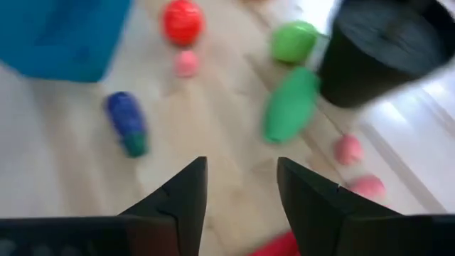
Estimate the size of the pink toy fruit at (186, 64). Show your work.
Physical span ~ 3.3 cm
Opposite edges: (186, 50), (186, 76)
Span in the image = 76 - 50 = 26 px
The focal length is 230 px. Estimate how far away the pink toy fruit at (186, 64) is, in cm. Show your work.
Depth = focal length * physical span / span in the image = 230 * 3.3 / 26 = 29.2 cm
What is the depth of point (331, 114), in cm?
28.3
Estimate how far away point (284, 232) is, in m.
0.23
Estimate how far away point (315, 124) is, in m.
0.28
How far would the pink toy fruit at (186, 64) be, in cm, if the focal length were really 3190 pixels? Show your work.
Depth = focal length * physical span / span in the image = 3190 * 3.3 / 26 = 404.9 cm
